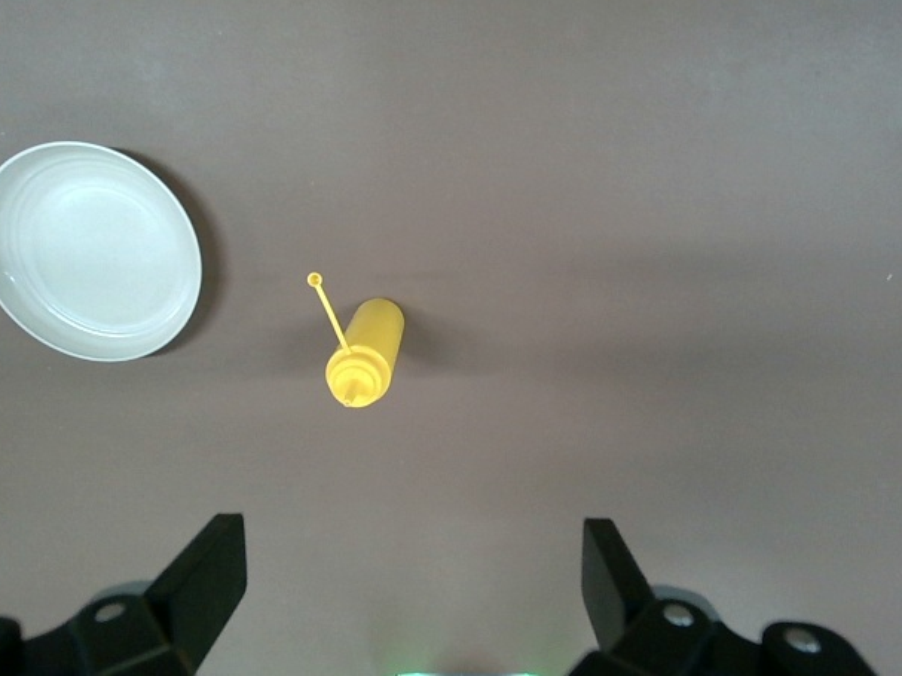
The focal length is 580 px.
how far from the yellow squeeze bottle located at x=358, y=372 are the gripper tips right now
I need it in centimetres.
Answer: approximately 25.3 centimetres
